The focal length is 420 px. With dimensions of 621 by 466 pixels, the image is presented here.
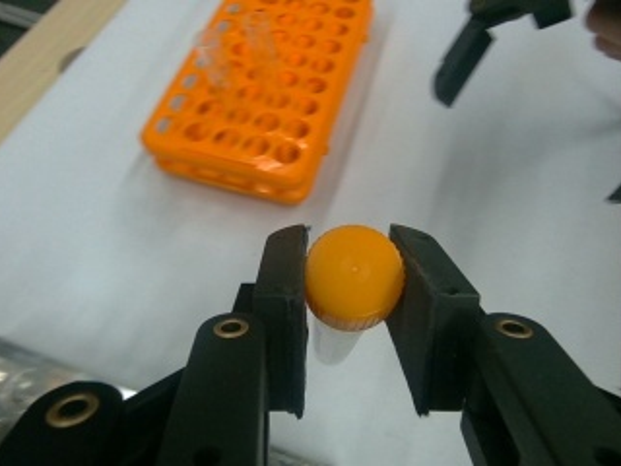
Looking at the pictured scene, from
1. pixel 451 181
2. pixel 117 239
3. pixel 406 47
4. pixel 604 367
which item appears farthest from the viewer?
pixel 406 47

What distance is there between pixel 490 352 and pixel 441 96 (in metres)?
0.189

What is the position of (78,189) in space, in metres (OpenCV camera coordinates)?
(-0.184, -0.035, 0.333)

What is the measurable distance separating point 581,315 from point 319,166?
0.698ft

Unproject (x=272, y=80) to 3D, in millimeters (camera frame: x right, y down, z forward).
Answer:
(-27, -110, 304)

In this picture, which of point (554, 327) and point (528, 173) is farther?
point (528, 173)

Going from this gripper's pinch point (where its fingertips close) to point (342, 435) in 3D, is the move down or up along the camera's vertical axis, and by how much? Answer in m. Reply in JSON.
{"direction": "down", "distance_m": 0.115}

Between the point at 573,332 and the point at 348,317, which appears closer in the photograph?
the point at 348,317

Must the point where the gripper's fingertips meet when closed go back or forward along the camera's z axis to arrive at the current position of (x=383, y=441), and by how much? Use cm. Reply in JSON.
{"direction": "forward", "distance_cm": 13.8}

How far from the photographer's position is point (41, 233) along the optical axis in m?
0.315

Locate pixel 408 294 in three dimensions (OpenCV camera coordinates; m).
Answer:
(0.020, 0.012, 0.085)

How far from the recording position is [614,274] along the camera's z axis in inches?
11.80

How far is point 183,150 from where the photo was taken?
0.291 meters

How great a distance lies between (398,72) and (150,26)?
0.827ft

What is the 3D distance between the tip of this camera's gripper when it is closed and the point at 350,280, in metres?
0.035

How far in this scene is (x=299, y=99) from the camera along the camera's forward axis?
0.311 meters

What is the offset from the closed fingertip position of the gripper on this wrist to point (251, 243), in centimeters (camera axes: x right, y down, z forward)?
(-5.3, 0.0, 19.7)

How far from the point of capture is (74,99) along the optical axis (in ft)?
1.233

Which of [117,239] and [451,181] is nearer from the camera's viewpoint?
[117,239]

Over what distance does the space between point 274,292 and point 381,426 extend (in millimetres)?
216

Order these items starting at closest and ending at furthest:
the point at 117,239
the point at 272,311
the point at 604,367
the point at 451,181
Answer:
1. the point at 272,311
2. the point at 604,367
3. the point at 117,239
4. the point at 451,181

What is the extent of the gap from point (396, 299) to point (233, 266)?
23.0 centimetres

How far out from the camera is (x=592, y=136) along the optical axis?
1.162ft

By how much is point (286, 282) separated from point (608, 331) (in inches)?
11.60

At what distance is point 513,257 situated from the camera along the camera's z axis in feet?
1.005

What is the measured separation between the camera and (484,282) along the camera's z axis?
11.72 inches

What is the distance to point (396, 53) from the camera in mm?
400
